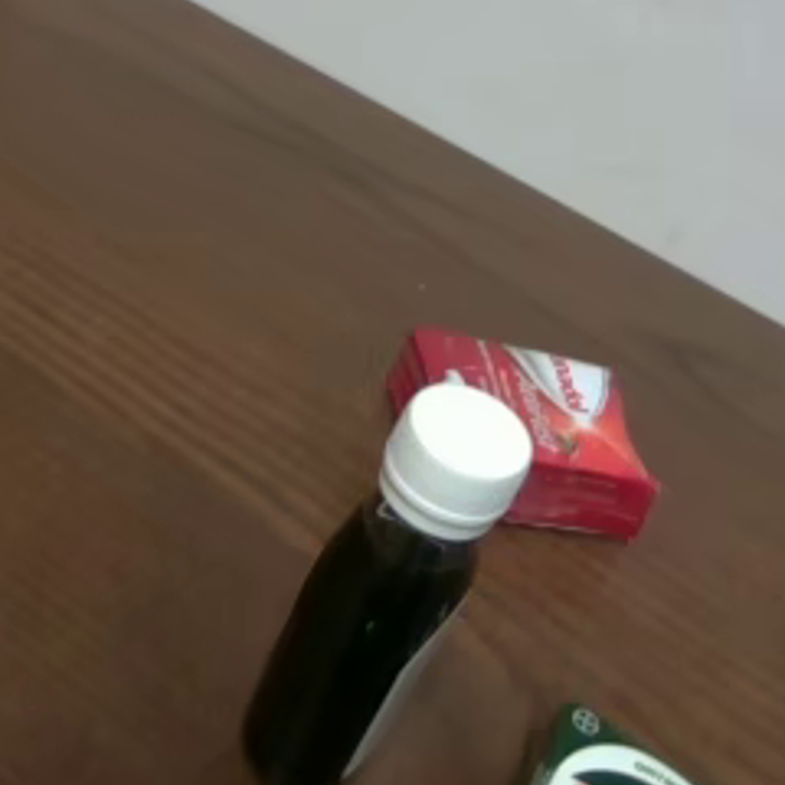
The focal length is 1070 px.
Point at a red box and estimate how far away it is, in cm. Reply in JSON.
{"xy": [587, 492], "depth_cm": 37.6}
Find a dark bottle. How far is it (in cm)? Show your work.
Position in the image: (390, 577)
Edges: (319, 557), (442, 625)
Apparent size = sqrt((442 - 319)^2 + (625 - 557)^2) = 141 px
Actual size: about 3.1 cm
Depth = focal length * actual size / apparent size = 1070 * 3.1 / 141 = 23.5 cm
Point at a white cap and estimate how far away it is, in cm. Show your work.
Position in the image: (456, 462)
Edges: (422, 527), (486, 398)
Apparent size = sqrt((486 - 422)^2 + (527 - 398)^2) = 144 px
Actual size: about 3.2 cm
Depth = focal length * actual size / apparent size = 1070 * 3.2 / 144 = 23.8 cm
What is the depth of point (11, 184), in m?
0.444
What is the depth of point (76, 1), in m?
0.630
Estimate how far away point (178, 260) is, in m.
0.445
